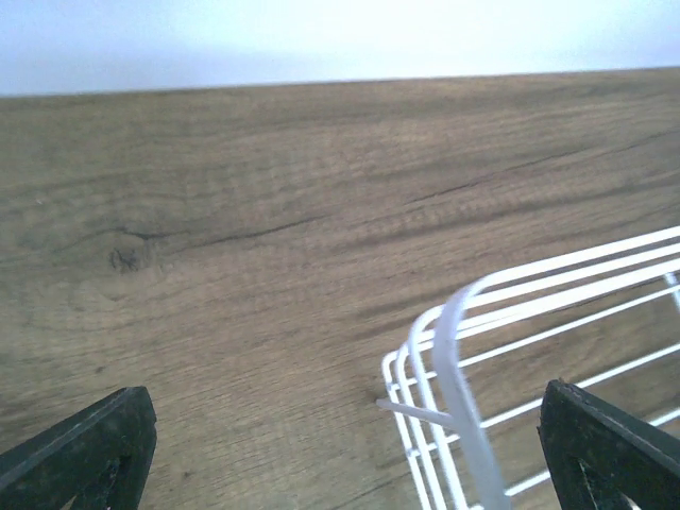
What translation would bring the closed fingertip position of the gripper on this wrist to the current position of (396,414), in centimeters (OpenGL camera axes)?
(2.6, -4.3, -11.1)

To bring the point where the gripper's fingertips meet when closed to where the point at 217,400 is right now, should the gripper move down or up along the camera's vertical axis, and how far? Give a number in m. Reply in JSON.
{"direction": "down", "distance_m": 0.029}

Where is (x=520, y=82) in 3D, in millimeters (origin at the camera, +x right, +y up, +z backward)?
(129, 129, -302)

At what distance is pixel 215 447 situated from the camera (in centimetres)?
18.1

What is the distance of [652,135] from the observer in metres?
0.327

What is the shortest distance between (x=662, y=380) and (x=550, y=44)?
0.232m

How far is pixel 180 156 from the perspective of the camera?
216 mm

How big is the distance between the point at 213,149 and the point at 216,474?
0.159 metres

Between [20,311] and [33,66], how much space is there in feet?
0.371

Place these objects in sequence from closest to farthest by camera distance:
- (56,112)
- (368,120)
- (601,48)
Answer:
(56,112)
(368,120)
(601,48)

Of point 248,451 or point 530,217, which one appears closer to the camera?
point 248,451

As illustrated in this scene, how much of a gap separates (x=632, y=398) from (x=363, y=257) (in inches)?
7.30

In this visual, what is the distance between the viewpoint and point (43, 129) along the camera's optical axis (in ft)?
0.659

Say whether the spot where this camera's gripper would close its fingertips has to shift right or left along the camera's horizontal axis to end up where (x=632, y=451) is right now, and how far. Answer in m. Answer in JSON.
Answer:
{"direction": "right", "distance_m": 0.045}

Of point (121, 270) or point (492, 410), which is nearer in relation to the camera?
point (121, 270)

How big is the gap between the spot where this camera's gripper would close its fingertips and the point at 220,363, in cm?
11.4

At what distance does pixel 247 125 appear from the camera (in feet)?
0.760

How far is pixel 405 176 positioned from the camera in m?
0.250

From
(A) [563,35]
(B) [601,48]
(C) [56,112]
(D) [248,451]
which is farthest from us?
(B) [601,48]

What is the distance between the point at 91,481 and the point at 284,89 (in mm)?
221

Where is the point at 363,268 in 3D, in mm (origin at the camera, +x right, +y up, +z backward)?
(11, -5, -226)

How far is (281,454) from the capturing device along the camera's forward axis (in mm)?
187

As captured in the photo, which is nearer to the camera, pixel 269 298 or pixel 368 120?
pixel 269 298

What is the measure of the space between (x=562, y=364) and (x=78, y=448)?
246mm

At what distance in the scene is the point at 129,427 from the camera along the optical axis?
8.5 cm

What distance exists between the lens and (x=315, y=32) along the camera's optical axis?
21.7cm

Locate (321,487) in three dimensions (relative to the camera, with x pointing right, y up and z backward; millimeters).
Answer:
(-10, -104, -188)
